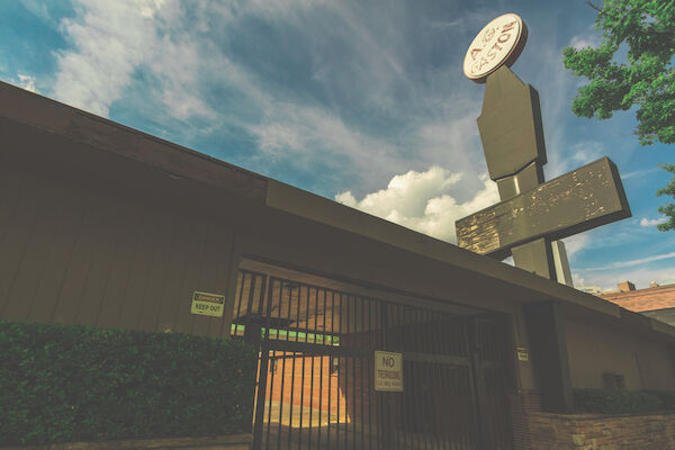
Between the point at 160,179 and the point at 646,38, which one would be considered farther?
the point at 646,38

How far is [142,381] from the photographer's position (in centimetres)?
356

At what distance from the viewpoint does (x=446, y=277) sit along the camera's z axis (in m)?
7.62

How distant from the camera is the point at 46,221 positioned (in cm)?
410

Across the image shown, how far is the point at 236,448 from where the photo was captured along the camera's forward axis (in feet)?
12.7

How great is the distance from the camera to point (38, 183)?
4160mm

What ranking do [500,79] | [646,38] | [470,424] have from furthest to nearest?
1. [500,79]
2. [646,38]
3. [470,424]

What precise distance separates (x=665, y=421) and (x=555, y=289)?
6.28m

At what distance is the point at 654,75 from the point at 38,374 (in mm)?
15713

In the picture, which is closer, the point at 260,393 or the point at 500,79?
the point at 260,393

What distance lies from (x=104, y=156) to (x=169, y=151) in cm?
64

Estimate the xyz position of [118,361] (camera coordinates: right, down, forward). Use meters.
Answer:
(-2.13, 1.33, 3.46)

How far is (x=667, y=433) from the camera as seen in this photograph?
34.4 feet

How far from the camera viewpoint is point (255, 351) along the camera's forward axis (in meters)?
5.06

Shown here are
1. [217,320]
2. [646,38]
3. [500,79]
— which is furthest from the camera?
[500,79]

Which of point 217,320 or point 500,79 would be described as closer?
point 217,320

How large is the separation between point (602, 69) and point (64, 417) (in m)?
15.8

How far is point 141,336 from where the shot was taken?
3.65m

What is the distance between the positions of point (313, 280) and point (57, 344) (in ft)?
15.8

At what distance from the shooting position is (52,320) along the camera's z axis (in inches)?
153

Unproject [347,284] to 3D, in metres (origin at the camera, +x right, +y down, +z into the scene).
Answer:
(0.21, 1.29, 7.78)

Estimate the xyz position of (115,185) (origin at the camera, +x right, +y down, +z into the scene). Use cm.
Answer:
(-273, -49, 437)

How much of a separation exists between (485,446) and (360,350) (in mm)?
4048
